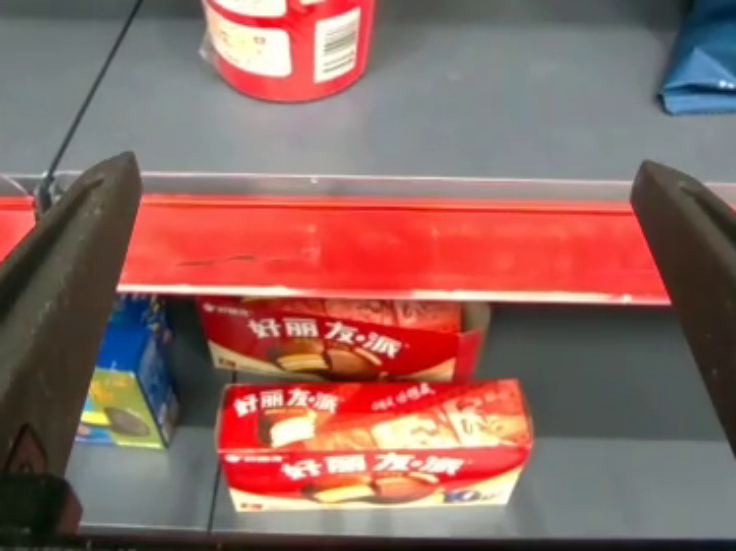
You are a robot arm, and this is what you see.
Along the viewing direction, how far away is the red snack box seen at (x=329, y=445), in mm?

approximately 460 mm

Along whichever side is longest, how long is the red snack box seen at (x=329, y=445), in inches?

approximately 9.0 in

